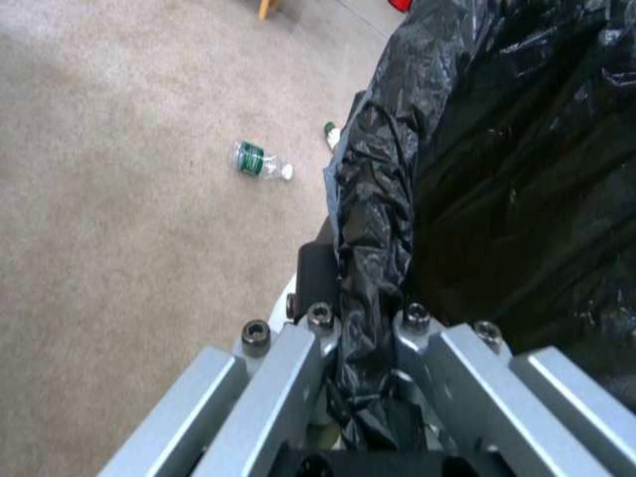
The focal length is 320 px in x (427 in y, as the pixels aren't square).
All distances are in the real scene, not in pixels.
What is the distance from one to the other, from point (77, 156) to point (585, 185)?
838 millimetres

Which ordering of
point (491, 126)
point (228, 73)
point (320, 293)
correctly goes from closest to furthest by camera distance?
point (320, 293) < point (491, 126) < point (228, 73)

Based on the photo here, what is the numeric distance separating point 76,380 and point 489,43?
0.597 m

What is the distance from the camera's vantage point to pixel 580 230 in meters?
0.181

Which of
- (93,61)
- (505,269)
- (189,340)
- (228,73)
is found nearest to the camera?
(505,269)

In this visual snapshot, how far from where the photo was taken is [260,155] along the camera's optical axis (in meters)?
0.840

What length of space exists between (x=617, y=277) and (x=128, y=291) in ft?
2.135

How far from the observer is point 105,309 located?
0.546 metres

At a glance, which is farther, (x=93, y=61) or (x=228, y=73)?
(x=228, y=73)

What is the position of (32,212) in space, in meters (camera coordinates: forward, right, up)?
(0.579, -0.520, 0.035)

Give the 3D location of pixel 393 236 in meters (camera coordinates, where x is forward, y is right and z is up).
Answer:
(0.105, 0.024, 0.001)

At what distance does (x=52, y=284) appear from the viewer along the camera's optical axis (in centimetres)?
53.2

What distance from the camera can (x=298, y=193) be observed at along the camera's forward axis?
0.919 m

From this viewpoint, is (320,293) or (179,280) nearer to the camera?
(320,293)

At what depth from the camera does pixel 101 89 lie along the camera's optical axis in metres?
0.810

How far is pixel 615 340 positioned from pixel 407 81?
16.6 centimetres

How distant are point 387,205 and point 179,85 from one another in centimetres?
100.6

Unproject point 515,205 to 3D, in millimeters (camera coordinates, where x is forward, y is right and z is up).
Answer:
(193, 119, 15)

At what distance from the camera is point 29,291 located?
51.4 centimetres

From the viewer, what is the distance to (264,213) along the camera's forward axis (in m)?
0.824

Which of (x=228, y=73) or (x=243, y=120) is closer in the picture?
(x=243, y=120)

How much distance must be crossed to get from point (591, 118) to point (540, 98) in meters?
0.027

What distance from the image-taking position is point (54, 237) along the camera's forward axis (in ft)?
1.880
